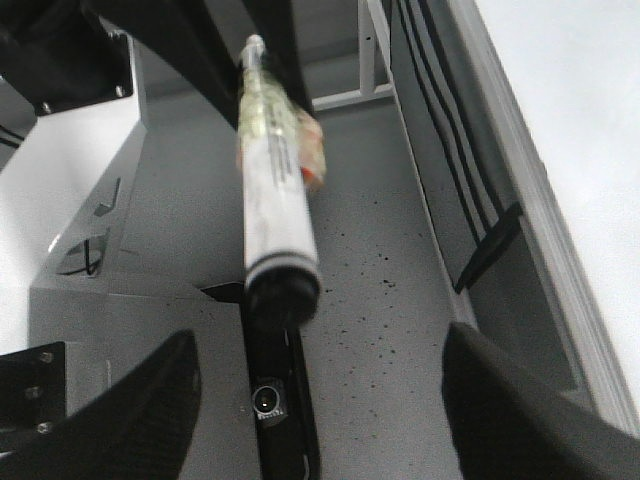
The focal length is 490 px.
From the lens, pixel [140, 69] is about 49.6 cm away.
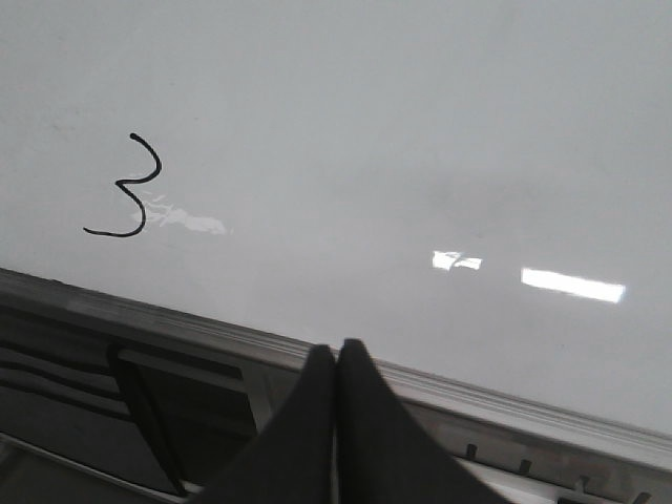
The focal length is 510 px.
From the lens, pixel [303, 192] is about 32.6 cm away.
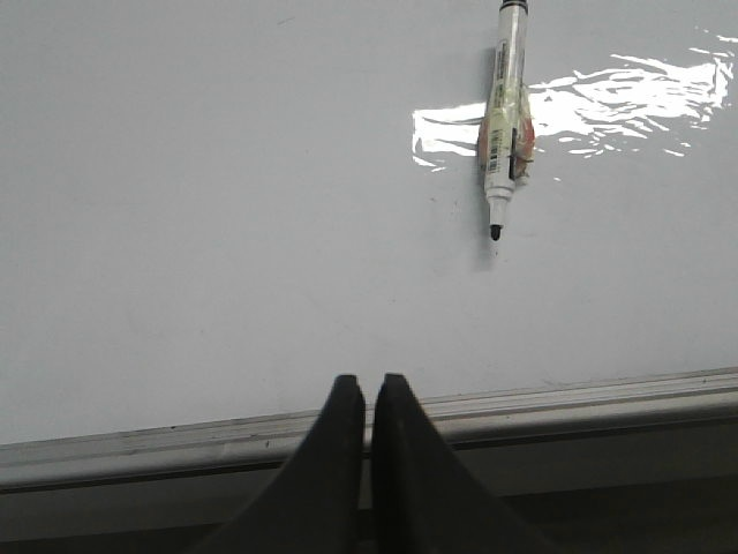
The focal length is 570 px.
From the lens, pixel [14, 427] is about 29.5 cm away.
